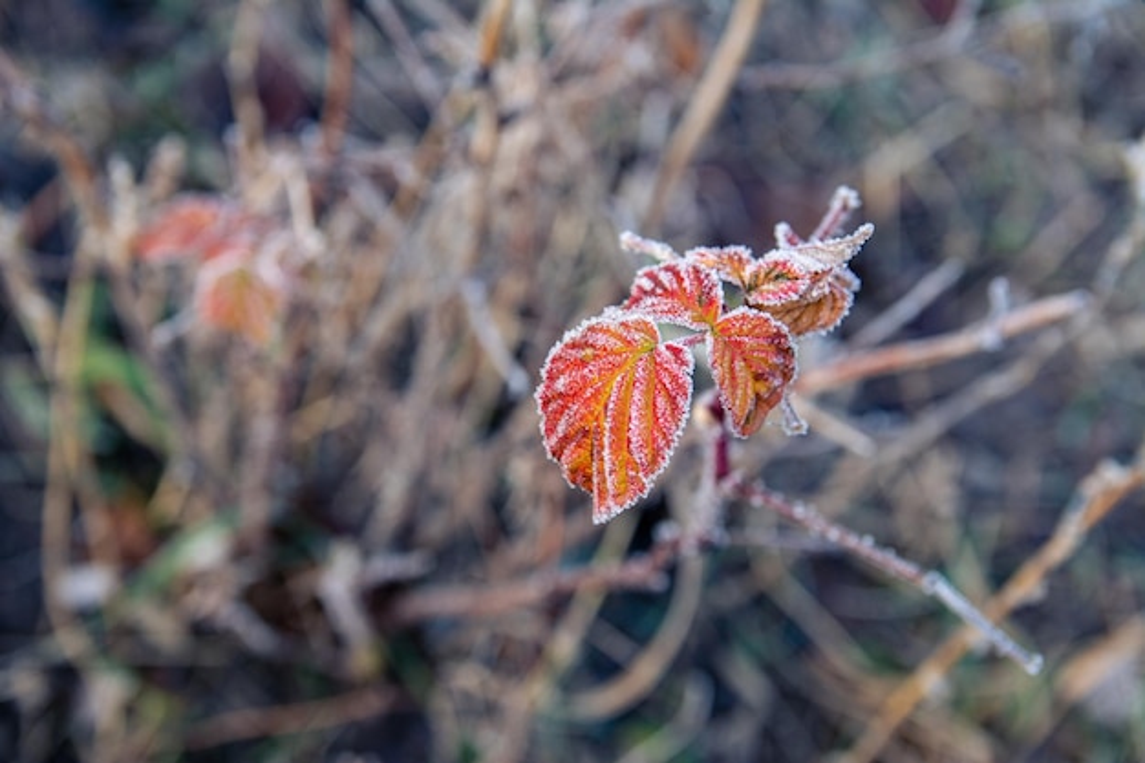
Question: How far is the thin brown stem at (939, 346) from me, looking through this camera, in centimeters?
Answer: 41.3 centimeters.

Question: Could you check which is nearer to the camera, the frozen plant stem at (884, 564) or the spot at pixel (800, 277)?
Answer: The spot at pixel (800, 277).

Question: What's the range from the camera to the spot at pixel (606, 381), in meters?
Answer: 0.306 meters.

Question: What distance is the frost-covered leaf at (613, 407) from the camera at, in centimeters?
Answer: 30.5 centimeters.

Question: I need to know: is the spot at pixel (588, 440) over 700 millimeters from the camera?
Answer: No.

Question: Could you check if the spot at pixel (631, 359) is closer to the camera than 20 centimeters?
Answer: No.

